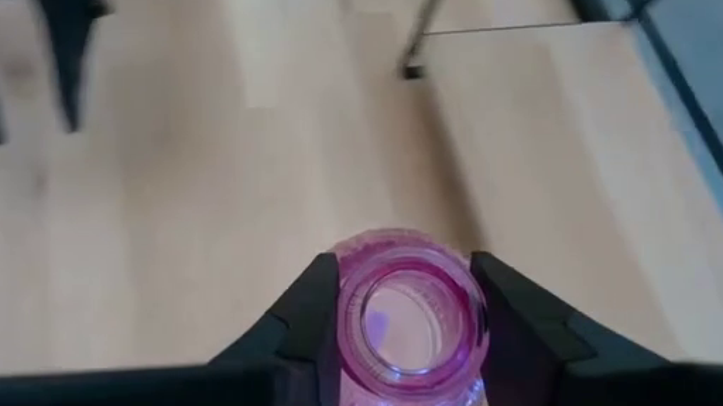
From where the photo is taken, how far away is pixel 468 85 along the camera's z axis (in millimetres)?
341

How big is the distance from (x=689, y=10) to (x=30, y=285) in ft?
6.600

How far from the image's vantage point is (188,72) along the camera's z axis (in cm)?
35.0

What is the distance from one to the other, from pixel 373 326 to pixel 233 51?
32.5 cm

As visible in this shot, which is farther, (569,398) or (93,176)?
(93,176)

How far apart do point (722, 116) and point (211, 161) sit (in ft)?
5.785

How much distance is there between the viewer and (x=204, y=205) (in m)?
0.317

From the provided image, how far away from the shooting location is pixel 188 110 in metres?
0.339

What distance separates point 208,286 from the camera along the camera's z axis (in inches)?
11.76

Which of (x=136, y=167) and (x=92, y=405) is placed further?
(x=136, y=167)

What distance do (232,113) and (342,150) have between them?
87 mm

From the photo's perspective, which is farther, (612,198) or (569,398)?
(612,198)

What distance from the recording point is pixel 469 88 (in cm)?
34.0

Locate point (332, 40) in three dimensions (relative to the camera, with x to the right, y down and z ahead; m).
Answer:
(-0.024, -0.137, 0.387)

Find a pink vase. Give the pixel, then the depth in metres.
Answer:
[408,330], 0.093 metres

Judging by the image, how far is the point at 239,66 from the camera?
0.361 m

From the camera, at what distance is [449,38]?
0.353m

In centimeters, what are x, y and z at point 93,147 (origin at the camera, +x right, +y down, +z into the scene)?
(-18.6, -3.9, 31.6)
